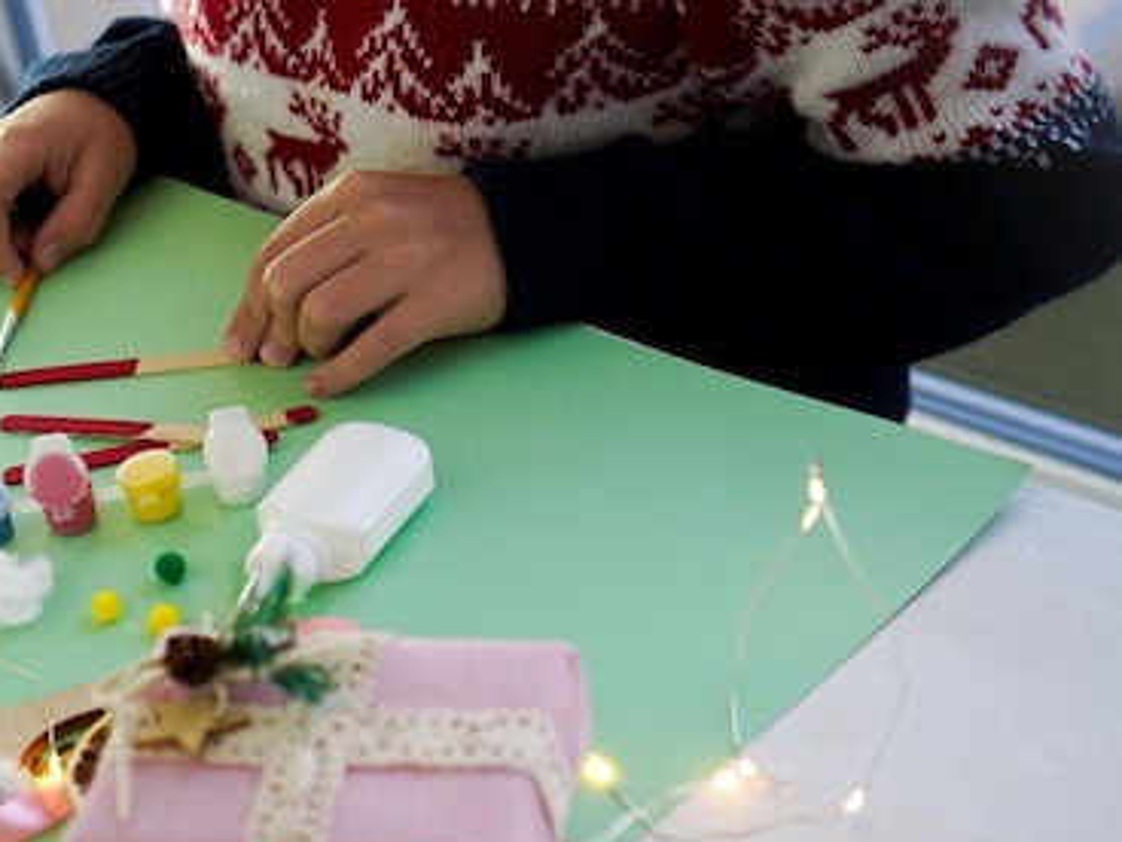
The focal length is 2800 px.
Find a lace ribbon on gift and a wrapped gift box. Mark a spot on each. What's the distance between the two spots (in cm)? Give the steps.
Lace ribbon on gift: at (346, 748), depth ≈ 73.6 cm
Wrapped gift box: at (355, 806), depth ≈ 72.5 cm
Offset across the image ≈ 1.4 cm
Depth offset = 73.6 − 72.5 = 1.1 cm
Total distance = √(offset across the image² + depth offset²) = √(1.4² + 1.1²) = 1.8 cm
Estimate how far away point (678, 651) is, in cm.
85.7
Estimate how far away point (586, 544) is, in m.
0.90
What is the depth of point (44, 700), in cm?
89.1
